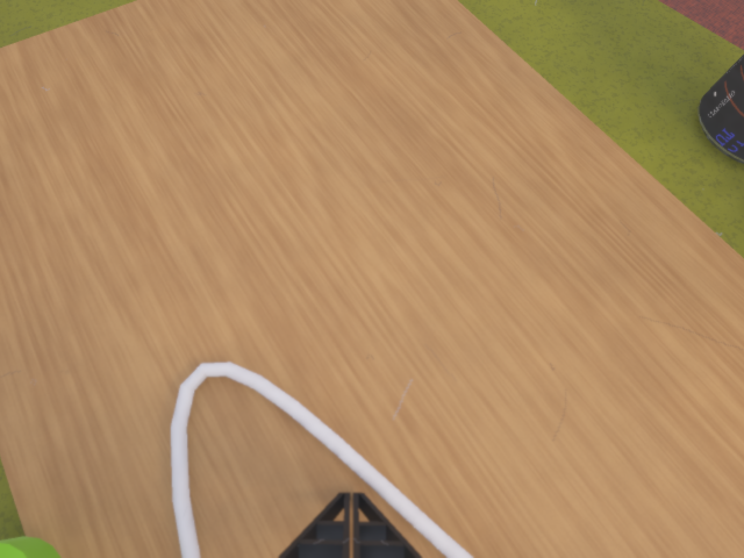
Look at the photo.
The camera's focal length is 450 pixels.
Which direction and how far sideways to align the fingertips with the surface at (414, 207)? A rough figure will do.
Close to 1 in to the right.

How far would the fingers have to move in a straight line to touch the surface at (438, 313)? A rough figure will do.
The gap is 3 in.

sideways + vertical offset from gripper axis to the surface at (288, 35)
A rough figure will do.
Translate 1 in to the left and 8 in up.

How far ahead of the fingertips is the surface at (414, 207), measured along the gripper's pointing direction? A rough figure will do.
Close to 2 in.

